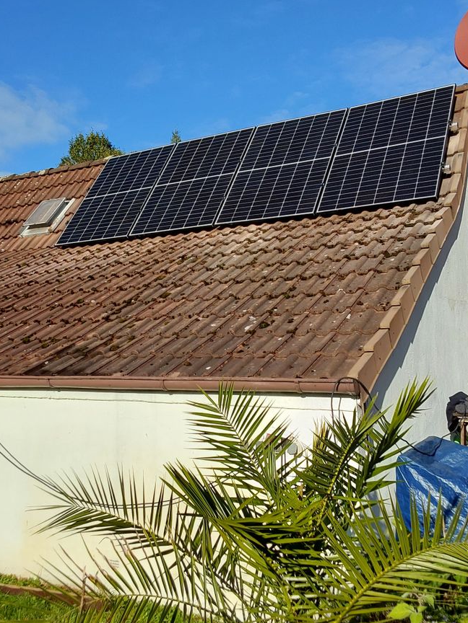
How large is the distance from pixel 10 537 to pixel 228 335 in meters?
3.54

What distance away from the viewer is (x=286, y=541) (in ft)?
12.8

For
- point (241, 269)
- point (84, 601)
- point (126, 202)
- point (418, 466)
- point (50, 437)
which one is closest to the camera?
point (84, 601)

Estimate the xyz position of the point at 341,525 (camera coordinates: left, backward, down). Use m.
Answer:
(-0.71, -4.40, 1.41)

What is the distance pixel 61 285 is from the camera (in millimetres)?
10206

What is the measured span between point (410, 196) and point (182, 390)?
15.4 feet

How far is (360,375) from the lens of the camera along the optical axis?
18.4 feet

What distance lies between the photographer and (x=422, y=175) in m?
9.52

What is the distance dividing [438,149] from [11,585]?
8.00 meters

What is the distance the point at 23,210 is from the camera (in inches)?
580

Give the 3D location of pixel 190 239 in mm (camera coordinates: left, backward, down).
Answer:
(695, -10656, -1143)

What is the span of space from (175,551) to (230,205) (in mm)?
7680

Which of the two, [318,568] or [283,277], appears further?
[283,277]

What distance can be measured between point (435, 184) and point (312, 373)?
458 centimetres

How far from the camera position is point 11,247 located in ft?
43.5

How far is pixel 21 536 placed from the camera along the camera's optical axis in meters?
7.68

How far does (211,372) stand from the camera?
6372 mm

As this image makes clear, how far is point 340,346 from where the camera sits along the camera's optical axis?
6191mm

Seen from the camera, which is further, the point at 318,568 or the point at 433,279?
the point at 433,279

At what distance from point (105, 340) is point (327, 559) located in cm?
455

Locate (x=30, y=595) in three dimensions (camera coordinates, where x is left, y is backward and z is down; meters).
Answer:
(2.02, -6.62, 2.83)

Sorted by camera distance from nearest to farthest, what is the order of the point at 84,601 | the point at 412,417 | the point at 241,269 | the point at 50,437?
the point at 84,601
the point at 412,417
the point at 50,437
the point at 241,269

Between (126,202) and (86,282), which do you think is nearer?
(86,282)
